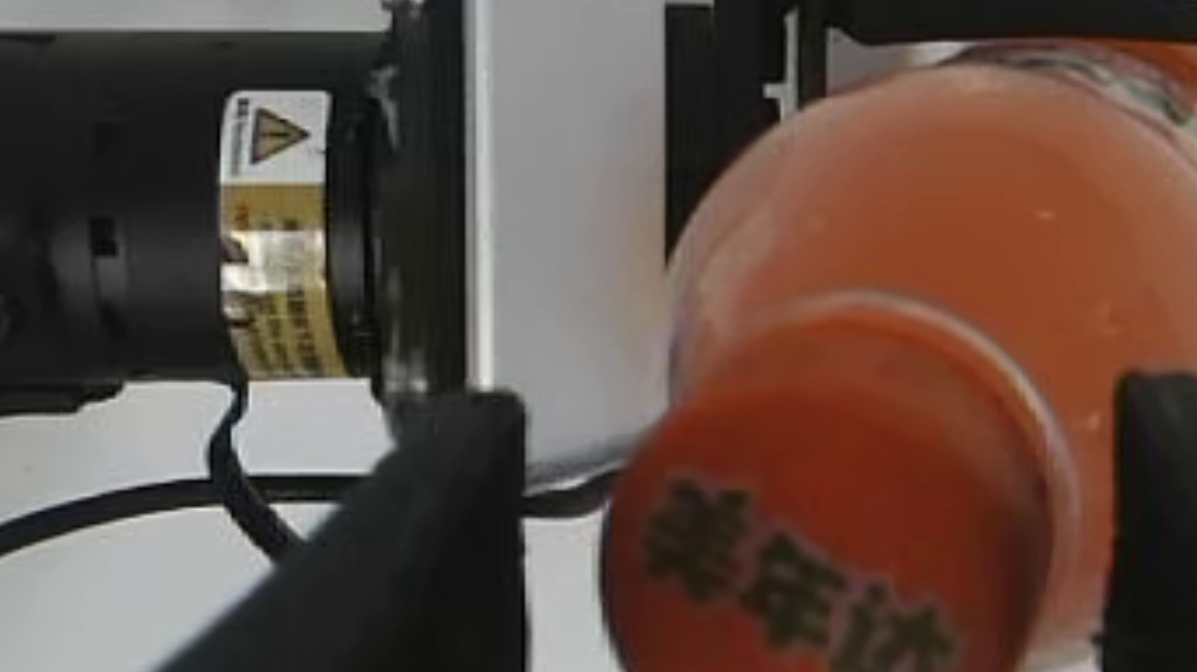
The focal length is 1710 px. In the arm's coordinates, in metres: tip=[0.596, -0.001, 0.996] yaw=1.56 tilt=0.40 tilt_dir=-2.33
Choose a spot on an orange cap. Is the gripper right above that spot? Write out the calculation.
Orange cap: pixel (824, 533)
Spot straight below the gripper: (821, 508)
Error right in the image ≈ 0.003 m
Error up in the image ≈ 0.003 m
Image right, in the arm's axes = (cos(yaw), sin(yaw)) = (cos(1.56), sin(1.56)) = (0.011, 1.000)
Image up, in the arm's axes = (-sin(yaw), cos(yaw)) = (-1.000, 0.011)
Move = error right × image right + error up × image up = 0.003 × (0.011, 1.000) + 0.003 × (-1.000, 0.011) = (-0.003, 0.003) m
Goal = tip + move = (0.596, -0.001) + (-0.003, 0.003) = (0.593, 0.002) m
Distance to move = √((-0.003)² + 0.003²) = 0.004 m
Lined up (within 0.02 m)? 0.004 < 0.02, so yes
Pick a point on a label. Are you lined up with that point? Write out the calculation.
Label: pixel (274, 159)
Spot straight below the gripper: (821, 508)
Error right in the image ≈ -0.112 m
Error up in the image ≈ 0.004 m
Image right, in the arm's axes = (cos(yaw), sin(yaw)) = (cos(1.56), sin(1.56)) = (0.011, 1.000)
Image up, in the arm's axes = (-sin(yaw), cos(yaw)) = (-1.000, 0.011)
Move = error right × image right + error up × image up = -0.112 × (0.011, 1.000) + 0.004 × (-1.000, 0.011) = (-0.005, -0.112) m
Goal = tip + move = (0.596, -0.001) + (-0.005, -0.112) = (0.591, -0.113) m
Distance to move = √((-0.005)² + (-0.112)²) = 0.112 m
Lined up (within 0.02 m)? 0.112 ≥ 0.02, so no
